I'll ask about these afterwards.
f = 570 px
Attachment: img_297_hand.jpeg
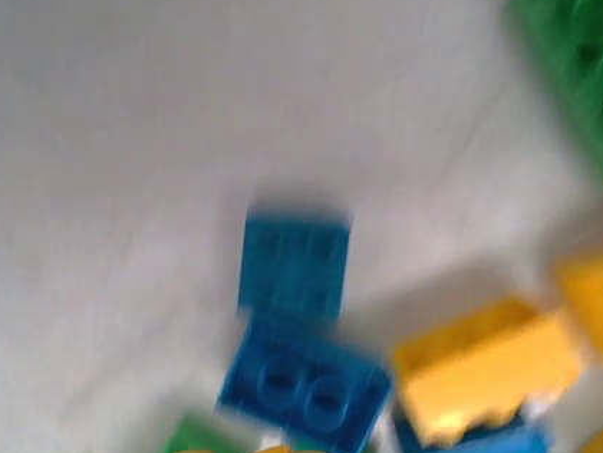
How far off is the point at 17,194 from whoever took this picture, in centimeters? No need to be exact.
19 centimetres

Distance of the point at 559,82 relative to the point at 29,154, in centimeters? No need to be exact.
17 centimetres

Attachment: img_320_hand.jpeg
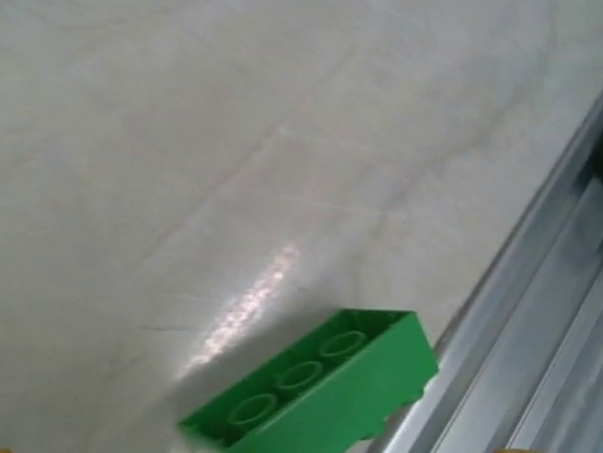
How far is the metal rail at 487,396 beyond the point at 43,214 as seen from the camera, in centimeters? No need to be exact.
7 centimetres

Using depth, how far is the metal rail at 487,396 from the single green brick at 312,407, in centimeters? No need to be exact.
9 centimetres

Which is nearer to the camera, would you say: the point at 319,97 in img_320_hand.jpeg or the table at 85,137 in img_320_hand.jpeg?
The table at 85,137 in img_320_hand.jpeg

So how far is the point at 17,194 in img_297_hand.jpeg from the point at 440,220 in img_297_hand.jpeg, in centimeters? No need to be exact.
15 centimetres

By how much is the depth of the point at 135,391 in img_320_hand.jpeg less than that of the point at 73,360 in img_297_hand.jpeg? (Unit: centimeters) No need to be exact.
6 centimetres

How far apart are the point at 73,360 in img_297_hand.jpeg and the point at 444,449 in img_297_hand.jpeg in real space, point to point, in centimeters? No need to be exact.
13 centimetres

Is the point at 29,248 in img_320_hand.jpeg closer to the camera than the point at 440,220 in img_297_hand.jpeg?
Yes

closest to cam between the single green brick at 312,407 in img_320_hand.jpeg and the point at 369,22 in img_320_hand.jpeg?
The single green brick at 312,407 in img_320_hand.jpeg

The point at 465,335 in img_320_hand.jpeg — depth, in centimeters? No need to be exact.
20 centimetres

